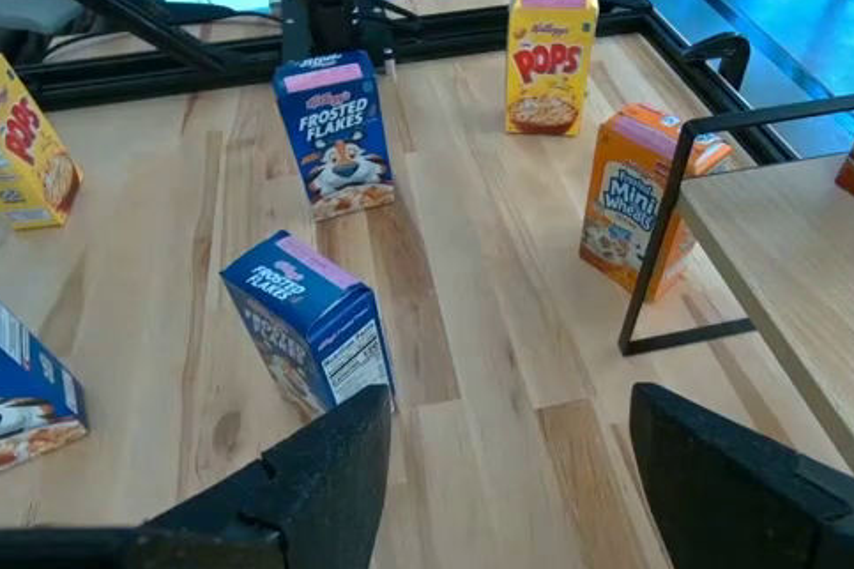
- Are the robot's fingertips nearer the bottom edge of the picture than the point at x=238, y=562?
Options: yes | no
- no
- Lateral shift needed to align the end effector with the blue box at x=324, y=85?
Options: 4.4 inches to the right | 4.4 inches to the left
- 4.4 inches to the left
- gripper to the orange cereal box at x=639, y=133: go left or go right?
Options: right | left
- right
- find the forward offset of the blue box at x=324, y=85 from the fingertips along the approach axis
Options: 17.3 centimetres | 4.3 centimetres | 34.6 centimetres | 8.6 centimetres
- 34.6 centimetres
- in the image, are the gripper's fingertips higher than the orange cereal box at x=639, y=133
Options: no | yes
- no
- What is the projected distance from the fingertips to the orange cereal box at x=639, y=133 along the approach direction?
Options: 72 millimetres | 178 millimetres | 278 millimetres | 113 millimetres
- 278 millimetres
